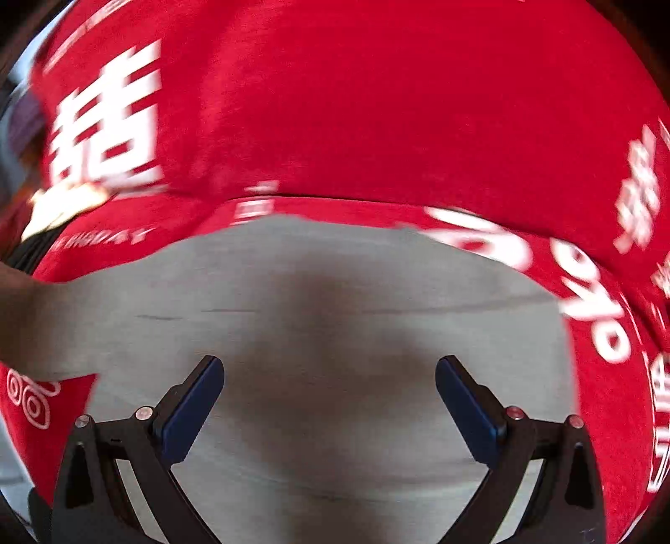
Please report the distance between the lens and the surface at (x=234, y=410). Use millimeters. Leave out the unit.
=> 155
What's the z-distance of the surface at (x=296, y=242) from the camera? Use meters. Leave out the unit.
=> 0.247
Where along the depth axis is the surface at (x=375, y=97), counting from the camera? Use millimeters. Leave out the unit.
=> 184
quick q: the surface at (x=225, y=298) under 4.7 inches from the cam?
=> no
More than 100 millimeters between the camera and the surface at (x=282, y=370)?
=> yes
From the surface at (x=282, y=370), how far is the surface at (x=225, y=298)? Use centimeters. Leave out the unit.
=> 8.1
